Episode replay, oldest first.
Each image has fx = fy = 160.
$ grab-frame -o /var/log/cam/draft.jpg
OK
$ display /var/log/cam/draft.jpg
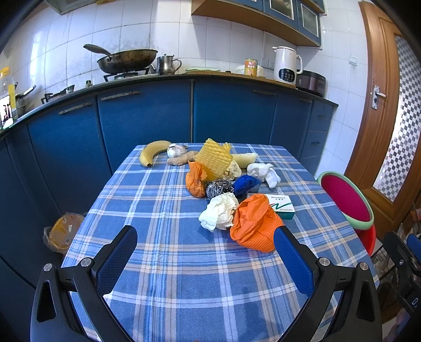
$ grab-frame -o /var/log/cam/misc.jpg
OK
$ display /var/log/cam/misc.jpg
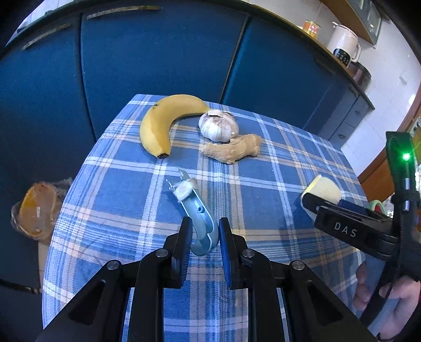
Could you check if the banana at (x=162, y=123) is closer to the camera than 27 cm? yes
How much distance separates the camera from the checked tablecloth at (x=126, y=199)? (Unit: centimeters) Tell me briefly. It's roughly 14.4 cm from the lens.
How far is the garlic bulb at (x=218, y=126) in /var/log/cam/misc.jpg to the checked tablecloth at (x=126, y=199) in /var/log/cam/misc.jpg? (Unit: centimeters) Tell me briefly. 14.2 cm
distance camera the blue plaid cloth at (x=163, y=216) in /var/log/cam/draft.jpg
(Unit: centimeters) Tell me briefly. About 27.4 cm.
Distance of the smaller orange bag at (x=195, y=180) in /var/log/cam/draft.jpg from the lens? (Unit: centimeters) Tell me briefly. 31.5 cm, roughly.
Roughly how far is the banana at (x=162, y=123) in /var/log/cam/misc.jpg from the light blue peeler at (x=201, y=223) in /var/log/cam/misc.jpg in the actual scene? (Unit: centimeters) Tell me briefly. I get 13.1 cm.
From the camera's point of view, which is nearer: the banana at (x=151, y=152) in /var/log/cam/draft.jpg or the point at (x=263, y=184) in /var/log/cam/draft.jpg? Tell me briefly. The point at (x=263, y=184) in /var/log/cam/draft.jpg is nearer.
